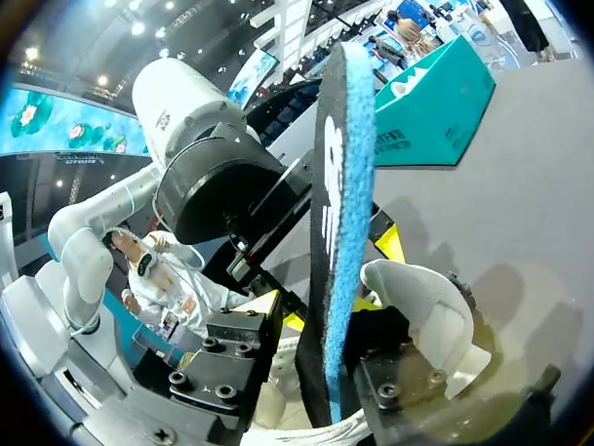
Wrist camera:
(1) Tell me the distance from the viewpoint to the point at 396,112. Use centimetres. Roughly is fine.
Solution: 27 centimetres
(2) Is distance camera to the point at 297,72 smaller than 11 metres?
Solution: yep
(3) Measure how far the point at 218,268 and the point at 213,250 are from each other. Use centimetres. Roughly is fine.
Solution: 25 centimetres
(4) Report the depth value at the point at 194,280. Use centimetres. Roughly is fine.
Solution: 113 centimetres
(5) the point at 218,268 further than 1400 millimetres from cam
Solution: yep
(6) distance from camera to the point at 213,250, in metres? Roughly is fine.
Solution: 2.54 metres
